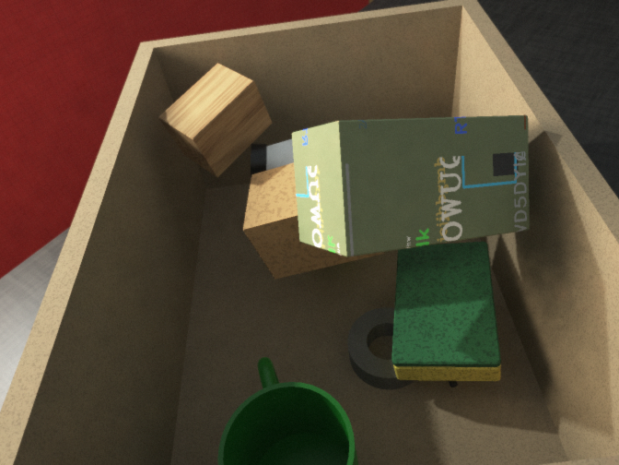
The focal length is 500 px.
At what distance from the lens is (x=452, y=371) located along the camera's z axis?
1.093ft

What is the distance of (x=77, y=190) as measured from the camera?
0.89 m

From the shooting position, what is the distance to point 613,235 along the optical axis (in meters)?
0.24

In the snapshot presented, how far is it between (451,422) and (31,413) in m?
0.27

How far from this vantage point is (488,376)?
33.1cm

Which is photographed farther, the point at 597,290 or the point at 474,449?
the point at 474,449

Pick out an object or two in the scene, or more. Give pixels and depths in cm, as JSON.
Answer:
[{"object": "block", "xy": [216, 118], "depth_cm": 37.9}, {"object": "box", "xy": [410, 182], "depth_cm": 26.4}, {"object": "sponge", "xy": [445, 315], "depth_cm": 35.3}, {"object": "mug", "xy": [287, 426], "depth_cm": 34.4}]

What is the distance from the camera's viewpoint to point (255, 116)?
410mm

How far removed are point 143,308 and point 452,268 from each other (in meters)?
0.23

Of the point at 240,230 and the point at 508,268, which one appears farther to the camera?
the point at 240,230

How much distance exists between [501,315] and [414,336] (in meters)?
0.10

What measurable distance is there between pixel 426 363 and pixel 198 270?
24.2 centimetres

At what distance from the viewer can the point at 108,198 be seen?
1.026 ft

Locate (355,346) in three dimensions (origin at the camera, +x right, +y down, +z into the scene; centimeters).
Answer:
(3.5, 8.8, 38.0)

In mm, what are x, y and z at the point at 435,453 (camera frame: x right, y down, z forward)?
(87, 152, 338)

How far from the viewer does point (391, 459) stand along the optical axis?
1.112 feet

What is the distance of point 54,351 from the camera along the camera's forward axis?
0.775 feet
